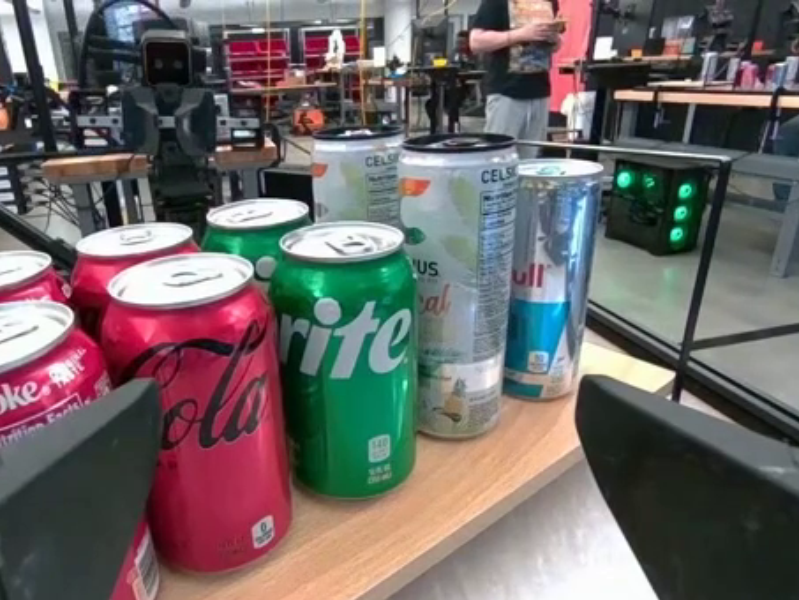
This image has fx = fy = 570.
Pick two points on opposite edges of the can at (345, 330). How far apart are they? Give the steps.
Physical size ≈ 13.2 cm
Endpoints: (339, 222), (356, 499)
Size in the image = √((356 - 339)² + (499 - 222)²) = 278 px
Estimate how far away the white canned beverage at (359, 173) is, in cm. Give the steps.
Physical size ≈ 4.2 cm
Endpoints: (313, 171), (396, 175)
Size in the image = √((396 - 313)² + (175 - 171)²) = 83 px
Distance from the camera = focal length × physical size / size in the image = 570 × 4.2 / 83 = 28.8 cm
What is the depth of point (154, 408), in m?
0.103
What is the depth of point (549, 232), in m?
0.308
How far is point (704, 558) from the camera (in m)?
0.076
